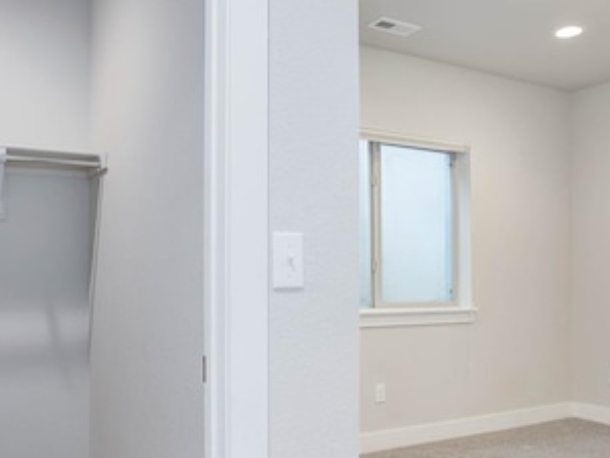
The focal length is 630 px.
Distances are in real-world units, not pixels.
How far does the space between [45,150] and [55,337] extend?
3.12 ft

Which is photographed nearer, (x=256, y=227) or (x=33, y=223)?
(x=256, y=227)

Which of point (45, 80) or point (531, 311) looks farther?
point (531, 311)

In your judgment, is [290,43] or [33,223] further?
[33,223]

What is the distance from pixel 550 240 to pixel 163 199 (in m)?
3.67

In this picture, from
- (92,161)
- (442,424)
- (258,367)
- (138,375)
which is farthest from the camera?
(442,424)

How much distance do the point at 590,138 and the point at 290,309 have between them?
4359 mm

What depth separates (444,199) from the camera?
4.67m

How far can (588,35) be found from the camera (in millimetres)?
3993

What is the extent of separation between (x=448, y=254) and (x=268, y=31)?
352cm

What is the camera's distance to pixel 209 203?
1386 mm

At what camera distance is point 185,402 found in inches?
76.9

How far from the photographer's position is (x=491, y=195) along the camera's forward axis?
4664mm

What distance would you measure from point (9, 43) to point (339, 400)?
8.55 ft

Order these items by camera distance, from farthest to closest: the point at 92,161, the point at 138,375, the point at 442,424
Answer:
the point at 442,424, the point at 92,161, the point at 138,375

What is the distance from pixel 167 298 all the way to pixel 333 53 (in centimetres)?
106

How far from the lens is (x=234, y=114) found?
1.34 m

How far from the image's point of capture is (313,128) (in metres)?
1.43

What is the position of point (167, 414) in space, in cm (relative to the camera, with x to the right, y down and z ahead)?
(-47, 63, 210)

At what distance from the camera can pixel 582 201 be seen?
5034 mm

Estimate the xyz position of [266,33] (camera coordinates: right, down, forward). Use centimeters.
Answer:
(-8, -42, 139)

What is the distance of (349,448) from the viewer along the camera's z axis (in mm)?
1420

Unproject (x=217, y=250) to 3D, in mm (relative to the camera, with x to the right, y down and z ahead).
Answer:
(-185, 47, 1332)
